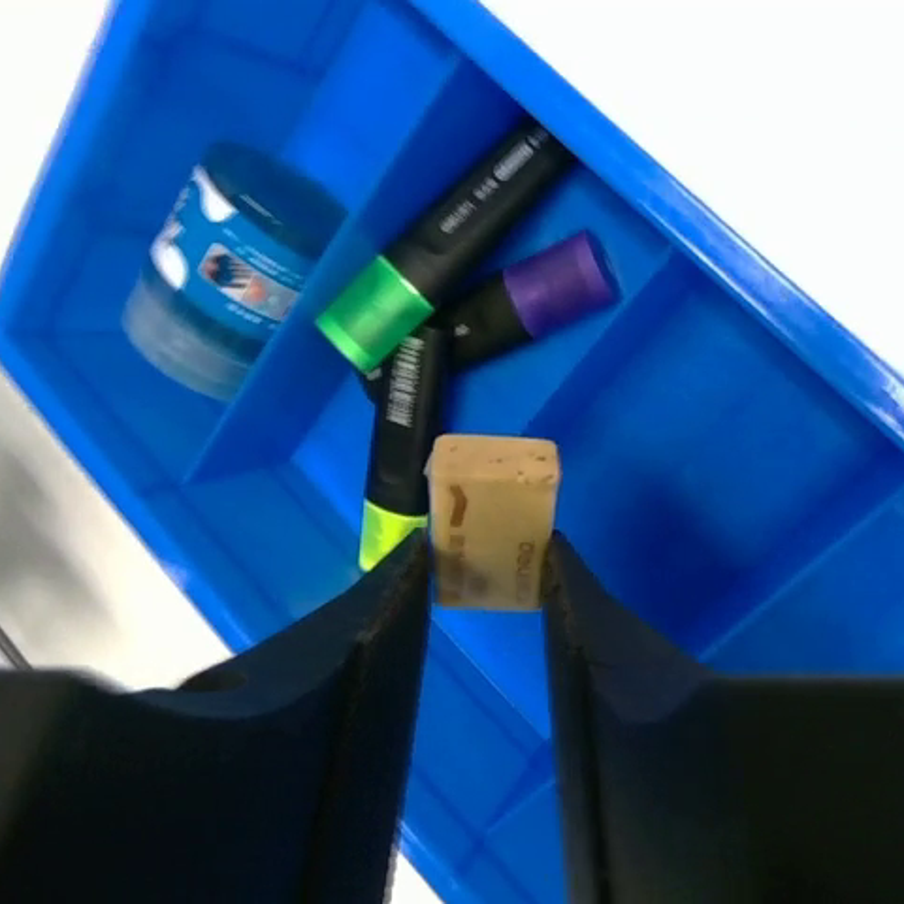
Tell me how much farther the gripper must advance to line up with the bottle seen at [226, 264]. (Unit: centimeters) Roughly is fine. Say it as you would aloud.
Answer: twelve centimetres
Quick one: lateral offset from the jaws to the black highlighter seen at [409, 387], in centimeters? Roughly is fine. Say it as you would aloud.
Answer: left: three centimetres
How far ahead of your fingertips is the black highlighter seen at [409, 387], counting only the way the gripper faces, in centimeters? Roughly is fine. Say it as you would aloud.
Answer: ten centimetres
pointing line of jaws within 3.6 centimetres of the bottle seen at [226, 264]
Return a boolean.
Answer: false
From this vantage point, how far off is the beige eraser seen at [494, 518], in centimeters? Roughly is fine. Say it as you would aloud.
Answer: thirteen centimetres
